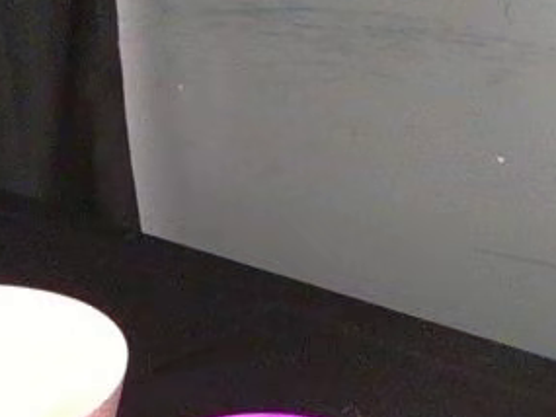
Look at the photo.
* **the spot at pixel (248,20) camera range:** 87 cm
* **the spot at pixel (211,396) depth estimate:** 39 cm
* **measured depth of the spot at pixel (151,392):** 39 cm
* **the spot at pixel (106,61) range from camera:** 88 cm
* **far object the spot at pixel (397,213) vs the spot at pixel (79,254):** the spot at pixel (397,213)
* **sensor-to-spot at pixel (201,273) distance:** 52 cm
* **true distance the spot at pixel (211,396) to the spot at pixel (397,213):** 46 cm
